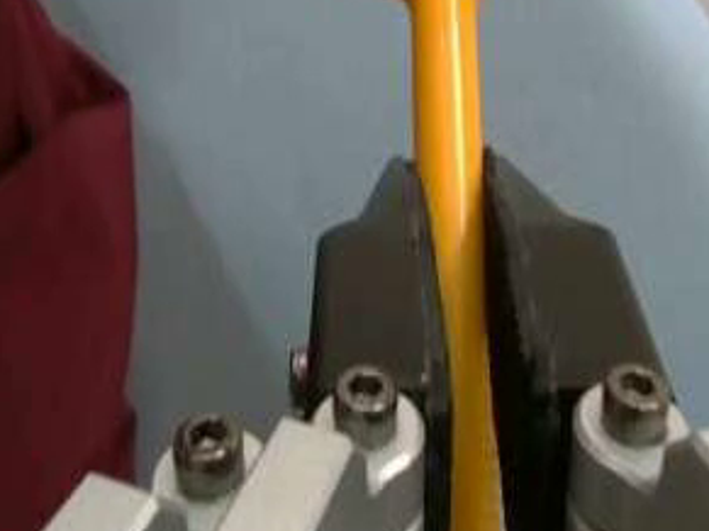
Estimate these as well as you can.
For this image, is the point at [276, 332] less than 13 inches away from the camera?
No.
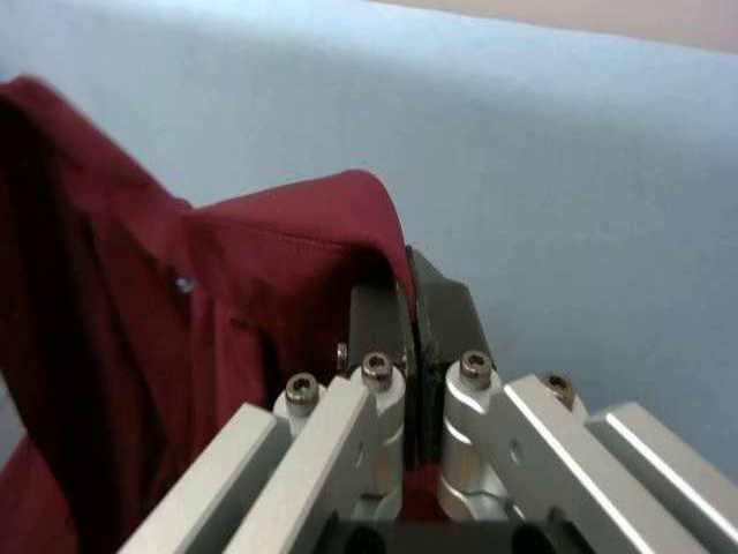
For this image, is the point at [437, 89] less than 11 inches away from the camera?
No.
